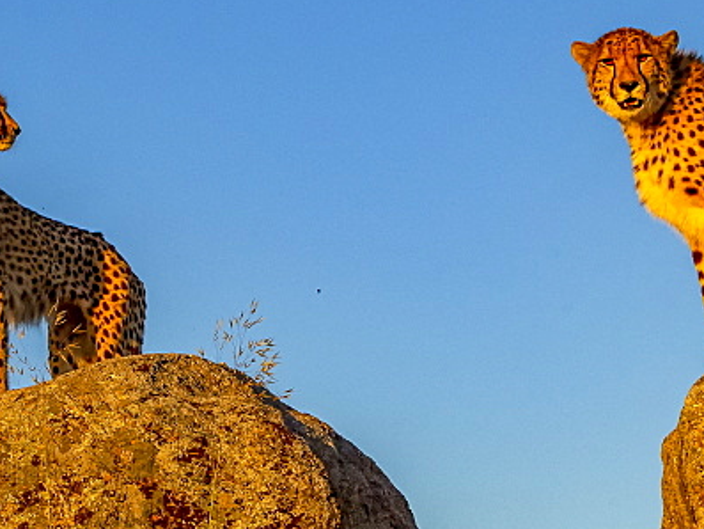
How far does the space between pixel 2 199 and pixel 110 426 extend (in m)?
6.12

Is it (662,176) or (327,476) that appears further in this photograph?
(662,176)

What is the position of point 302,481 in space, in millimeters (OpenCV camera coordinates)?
(-128, 562, 9321)

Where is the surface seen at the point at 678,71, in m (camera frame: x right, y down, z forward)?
(1.22, -0.72, 13.52)

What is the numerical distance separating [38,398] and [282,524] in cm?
83

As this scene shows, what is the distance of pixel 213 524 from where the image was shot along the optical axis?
9075 mm

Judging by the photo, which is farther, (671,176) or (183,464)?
(671,176)

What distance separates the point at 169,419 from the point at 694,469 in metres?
1.40

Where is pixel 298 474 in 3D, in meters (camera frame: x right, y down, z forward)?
(-0.14, 0.54, 9.34)

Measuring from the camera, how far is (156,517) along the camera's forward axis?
9080 millimetres

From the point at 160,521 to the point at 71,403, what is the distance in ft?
1.79

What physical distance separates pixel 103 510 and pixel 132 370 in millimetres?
869

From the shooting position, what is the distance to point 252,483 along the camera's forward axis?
9264 millimetres

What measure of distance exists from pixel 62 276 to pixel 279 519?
6455 mm

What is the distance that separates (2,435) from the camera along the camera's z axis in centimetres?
933

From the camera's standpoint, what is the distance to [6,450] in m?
9.25

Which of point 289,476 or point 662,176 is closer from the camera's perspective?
point 289,476

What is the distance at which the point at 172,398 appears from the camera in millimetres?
9626

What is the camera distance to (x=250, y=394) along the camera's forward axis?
9.93 metres

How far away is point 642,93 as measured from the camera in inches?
515

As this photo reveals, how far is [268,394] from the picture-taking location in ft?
33.3
